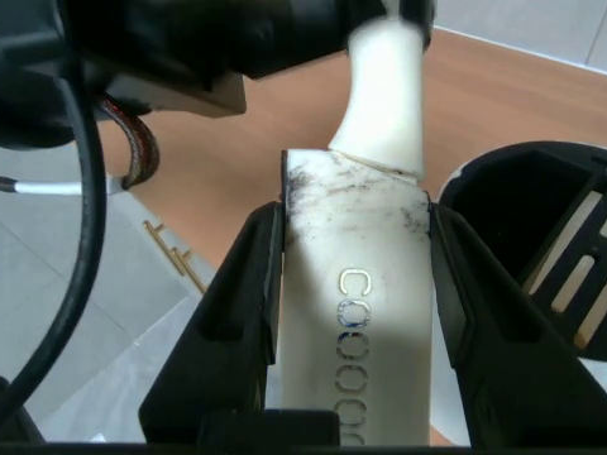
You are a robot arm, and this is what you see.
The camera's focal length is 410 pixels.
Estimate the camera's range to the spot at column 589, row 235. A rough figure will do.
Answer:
Approx. 21cm
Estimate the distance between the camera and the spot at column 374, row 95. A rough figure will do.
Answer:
Approx. 14cm
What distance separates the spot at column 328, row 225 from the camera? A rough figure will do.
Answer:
Approx. 14cm
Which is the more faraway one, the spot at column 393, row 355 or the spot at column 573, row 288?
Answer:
The spot at column 573, row 288
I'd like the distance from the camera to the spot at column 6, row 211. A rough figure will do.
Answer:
Approx. 88cm
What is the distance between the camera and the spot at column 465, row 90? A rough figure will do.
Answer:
Approx. 64cm
